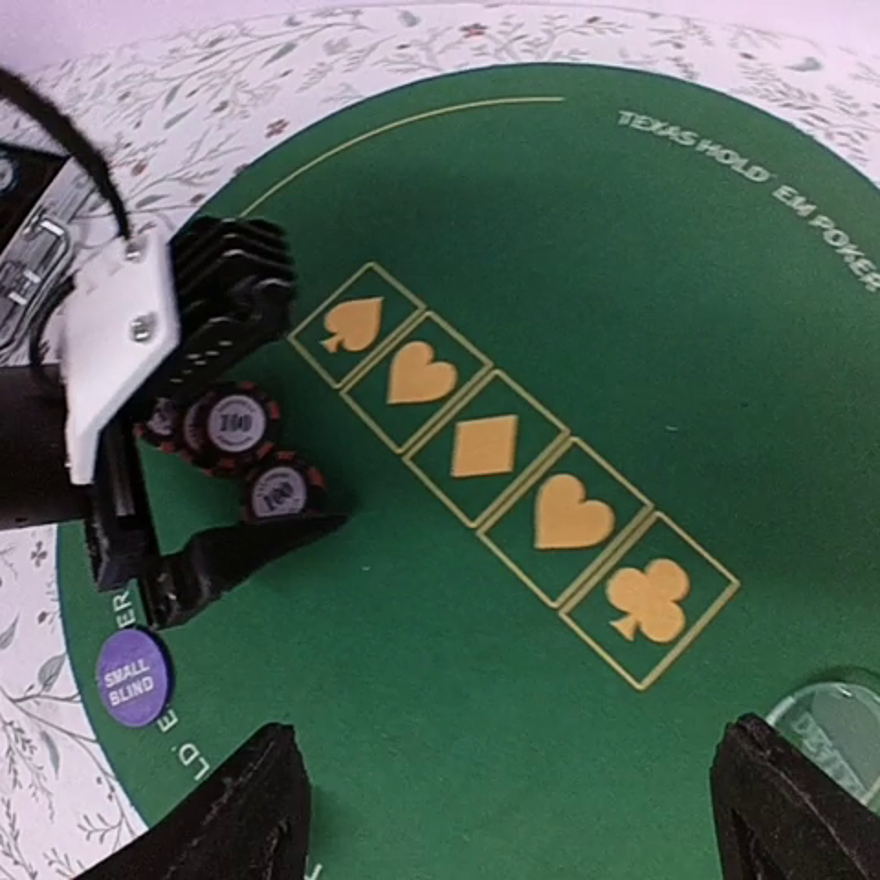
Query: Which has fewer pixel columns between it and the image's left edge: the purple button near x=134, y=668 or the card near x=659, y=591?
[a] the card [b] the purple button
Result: b
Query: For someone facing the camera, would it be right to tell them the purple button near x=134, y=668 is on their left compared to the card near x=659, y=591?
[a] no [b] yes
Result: a
